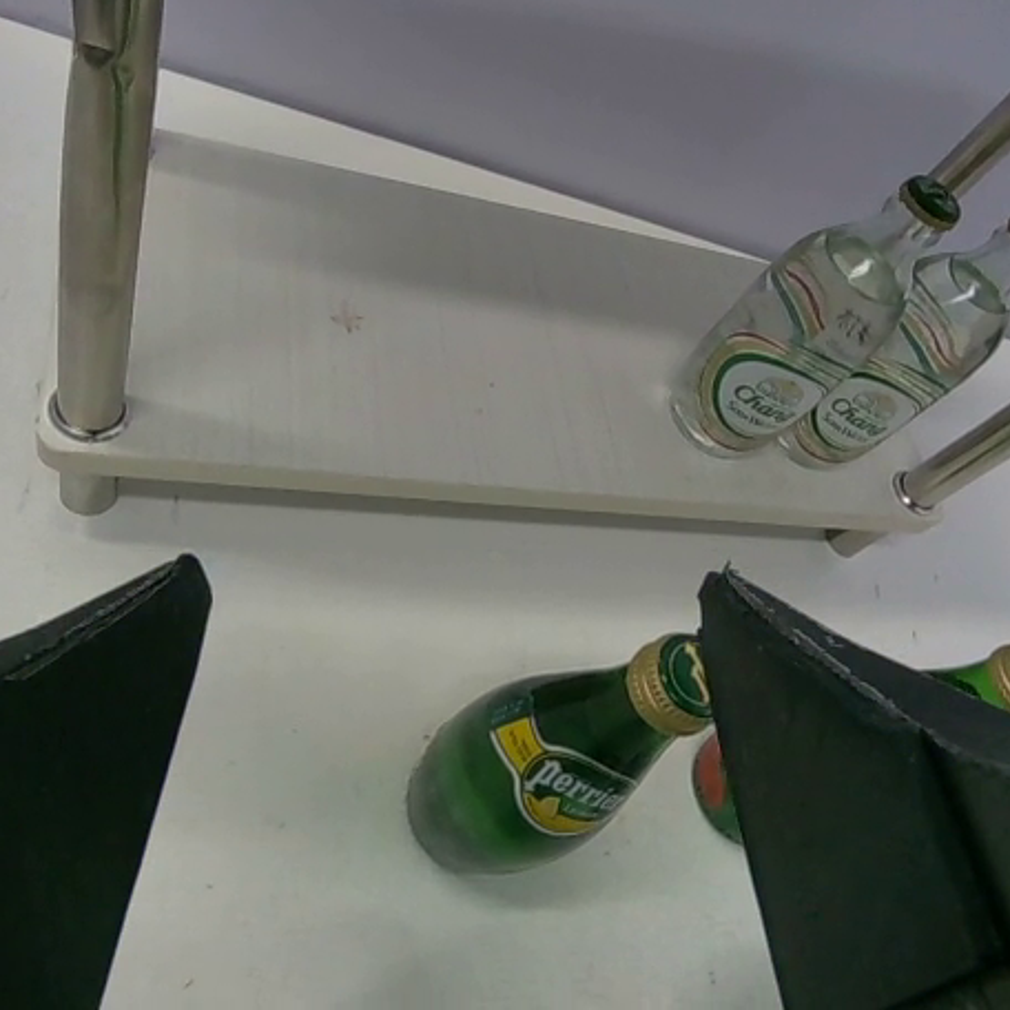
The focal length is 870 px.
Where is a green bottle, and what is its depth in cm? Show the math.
Position in the image: (528, 771)
Endpoints: (534, 678), (587, 838)
Apparent size = √((587 - 534)² + (838 - 678)²) = 169 px
True size ≈ 5.8 cm
Depth = focal length · true size / apparent size = 870 · 5.8 / 169 = 29.9 cm
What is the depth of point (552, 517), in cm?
49.6
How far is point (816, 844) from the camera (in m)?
0.096
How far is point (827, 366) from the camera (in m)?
0.410
